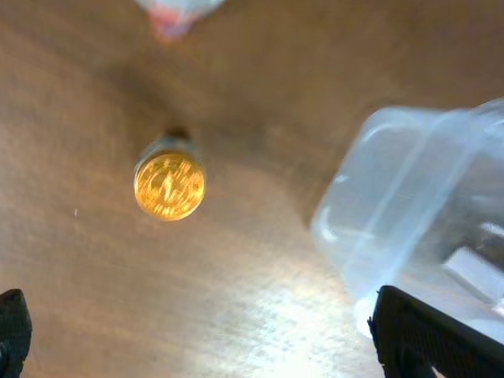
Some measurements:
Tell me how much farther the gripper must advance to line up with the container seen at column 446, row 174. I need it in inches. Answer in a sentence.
Depth-wise, along the approach, the container seen at column 446, row 174 lies in front of the fingers by 7 in.
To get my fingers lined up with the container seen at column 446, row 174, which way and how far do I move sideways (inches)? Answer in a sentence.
To line the gripper up with the container seen at column 446, row 174, it needs to move 7 in to the right.
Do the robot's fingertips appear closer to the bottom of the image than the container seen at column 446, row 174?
Yes.
